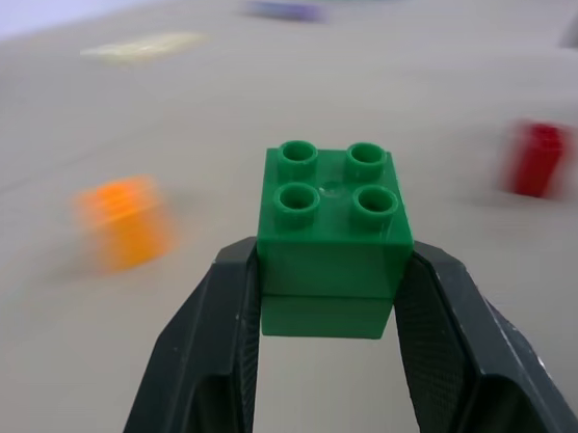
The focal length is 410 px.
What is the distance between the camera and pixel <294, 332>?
approximately 10.3 centimeters
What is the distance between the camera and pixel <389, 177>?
approximately 9.4 centimeters
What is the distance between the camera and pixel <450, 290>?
approximately 7.0 centimeters
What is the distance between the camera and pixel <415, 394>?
approximately 7.9 centimeters
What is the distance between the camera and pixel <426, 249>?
approximately 8.5 centimeters
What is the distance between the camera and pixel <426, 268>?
approximately 7.8 centimeters
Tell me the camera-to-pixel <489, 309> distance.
approximately 6.6 centimeters
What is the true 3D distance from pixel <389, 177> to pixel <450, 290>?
approximately 3.3 centimeters
